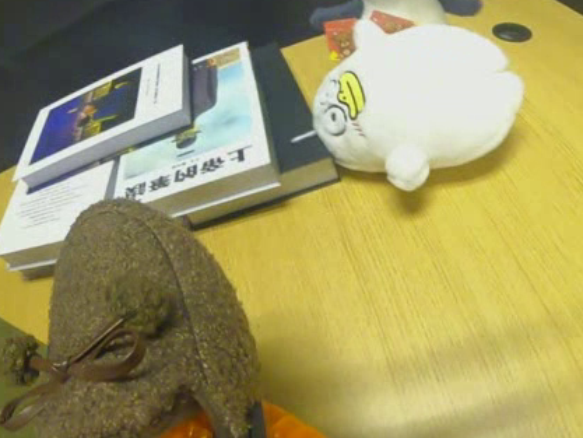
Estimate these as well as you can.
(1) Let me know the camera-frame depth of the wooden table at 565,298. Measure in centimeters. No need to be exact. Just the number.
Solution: 32
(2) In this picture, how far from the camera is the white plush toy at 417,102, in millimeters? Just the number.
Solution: 367
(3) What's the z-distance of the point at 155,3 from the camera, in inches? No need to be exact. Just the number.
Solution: 24
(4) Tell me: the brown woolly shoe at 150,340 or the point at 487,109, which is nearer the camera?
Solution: brown woolly shoe at 150,340
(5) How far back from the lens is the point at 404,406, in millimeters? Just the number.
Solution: 307
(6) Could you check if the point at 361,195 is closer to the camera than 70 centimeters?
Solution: Yes.
